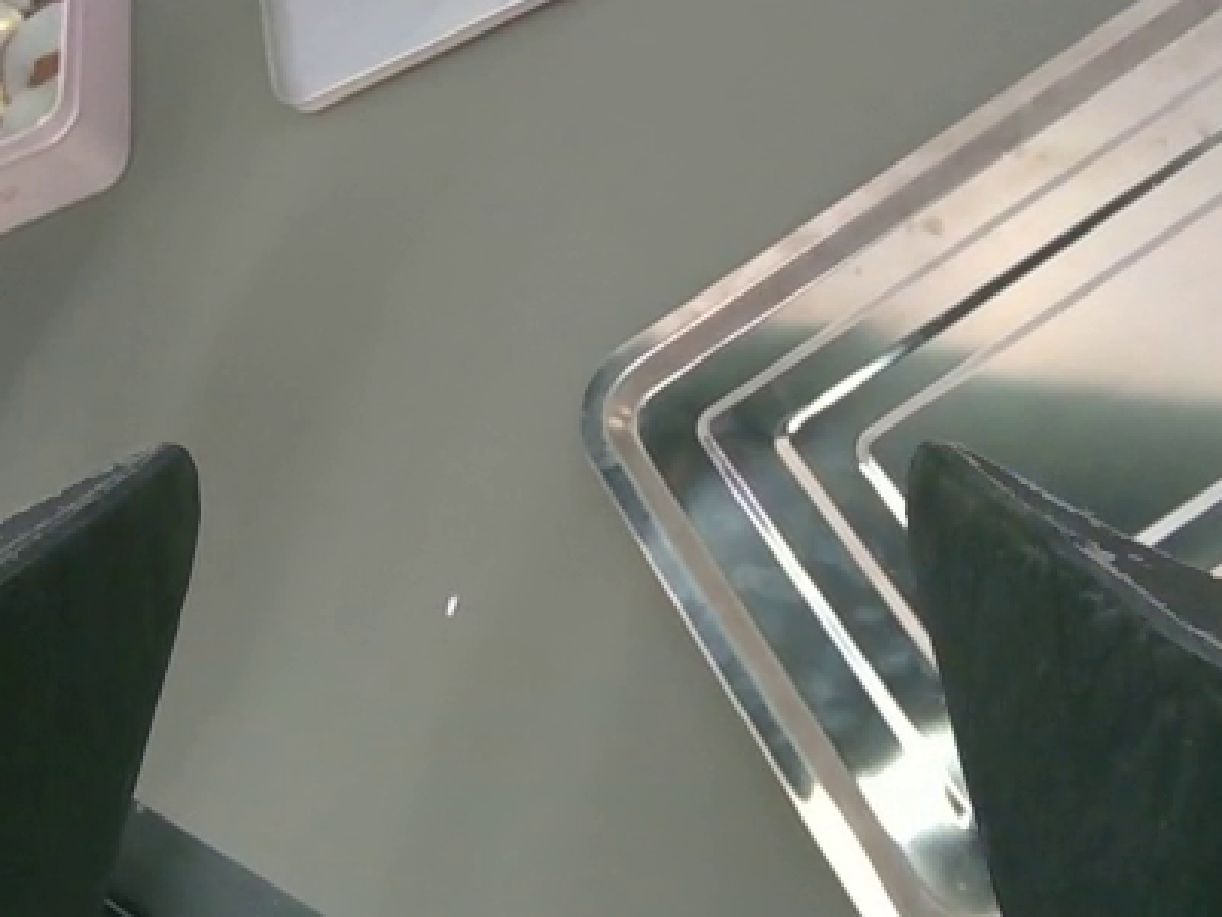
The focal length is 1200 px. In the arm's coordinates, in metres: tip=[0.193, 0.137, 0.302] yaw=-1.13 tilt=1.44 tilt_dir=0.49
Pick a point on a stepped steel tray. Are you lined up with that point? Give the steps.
Stepped steel tray: at (1068, 357)
Going straight down, the gripper lands at: (846, 821)
Error right in the picture ≈ 0.098 m
Error up in the picture ≈ 0.153 m
Picture right, in the arm's axes = (cos(yaw), sin(yaw)) = (cos(-1.13), sin(-1.13)) = (0.427, -0.904)
Picture up, in the arm's axes = (-sin(yaw), cos(yaw)) = (0.904, 0.427)
Move = error right · picture right + error up · picture up = 0.098 · (0.427, -0.904) + 0.153 · (0.904, 0.427) = (0.180, -0.023) m
Target = tip + move = (0.193, 0.137) + (0.180, -0.023) = (0.373, 0.114) m
Length of the move = √(0.180² + (-0.023)²) = 0.181 m
Lined up (within 0.02 m)? 0.181 ≥ 0.02, so no
